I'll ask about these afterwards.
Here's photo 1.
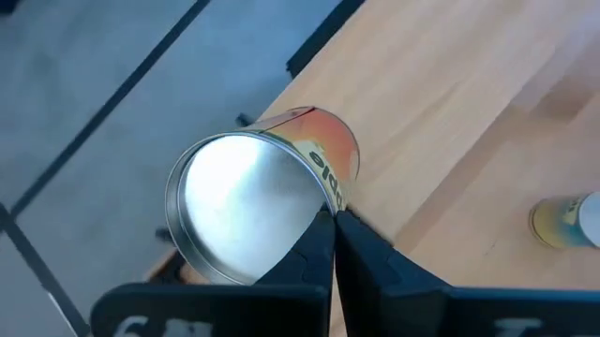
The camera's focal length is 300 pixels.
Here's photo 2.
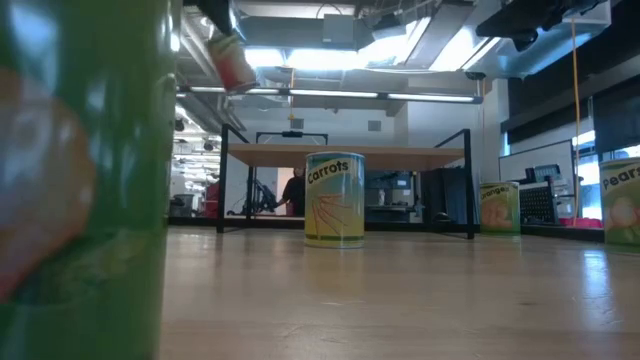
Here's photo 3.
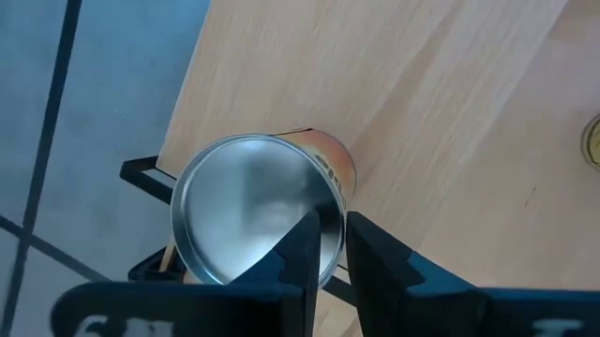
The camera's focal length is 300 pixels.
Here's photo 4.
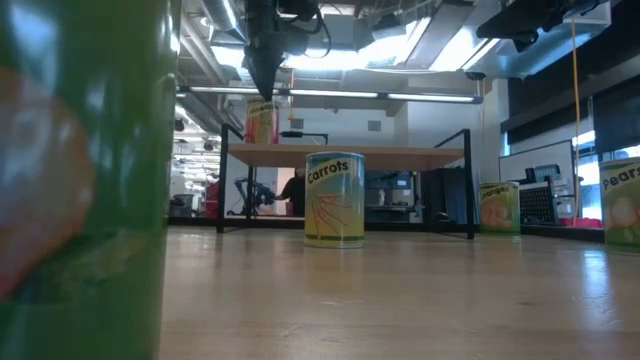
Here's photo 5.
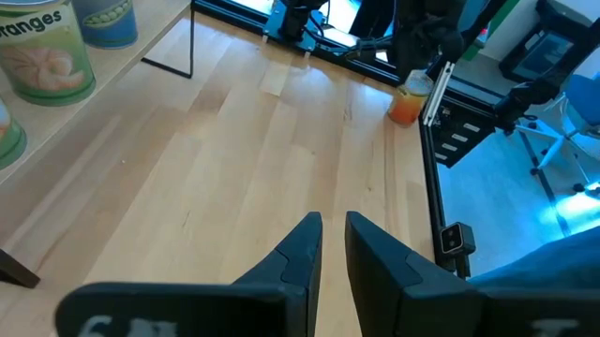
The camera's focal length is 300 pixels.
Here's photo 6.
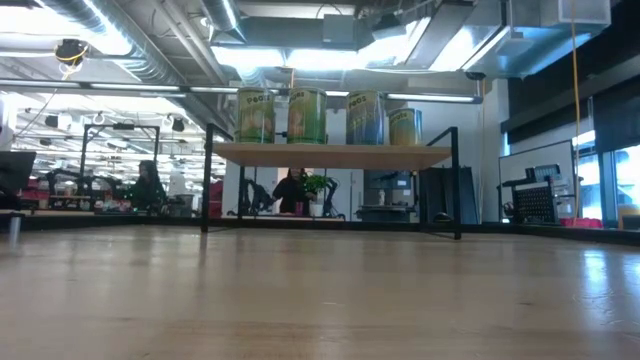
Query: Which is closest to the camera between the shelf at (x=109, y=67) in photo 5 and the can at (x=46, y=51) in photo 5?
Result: can
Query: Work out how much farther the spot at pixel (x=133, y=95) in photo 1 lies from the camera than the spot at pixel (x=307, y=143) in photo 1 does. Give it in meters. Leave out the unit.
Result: 1.568
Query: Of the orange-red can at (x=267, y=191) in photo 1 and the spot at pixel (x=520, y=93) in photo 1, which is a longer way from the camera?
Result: spot at pixel (x=520, y=93) in photo 1
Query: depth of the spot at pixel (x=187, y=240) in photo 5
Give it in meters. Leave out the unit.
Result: 0.400
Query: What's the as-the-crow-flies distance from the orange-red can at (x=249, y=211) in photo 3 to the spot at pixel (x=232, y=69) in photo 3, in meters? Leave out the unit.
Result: 0.122
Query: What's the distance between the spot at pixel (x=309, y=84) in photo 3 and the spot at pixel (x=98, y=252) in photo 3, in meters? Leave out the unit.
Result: 1.817
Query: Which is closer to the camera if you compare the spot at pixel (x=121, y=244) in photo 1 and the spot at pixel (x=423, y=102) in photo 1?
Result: spot at pixel (x=423, y=102) in photo 1
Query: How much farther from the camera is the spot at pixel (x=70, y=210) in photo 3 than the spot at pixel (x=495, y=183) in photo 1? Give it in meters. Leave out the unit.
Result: 1.150
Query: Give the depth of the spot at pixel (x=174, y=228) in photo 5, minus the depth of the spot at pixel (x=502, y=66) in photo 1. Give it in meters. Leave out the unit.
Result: 0.094
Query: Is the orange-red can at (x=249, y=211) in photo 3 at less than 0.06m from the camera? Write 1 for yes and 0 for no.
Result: 0
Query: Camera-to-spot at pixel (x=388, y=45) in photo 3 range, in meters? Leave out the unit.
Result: 0.181
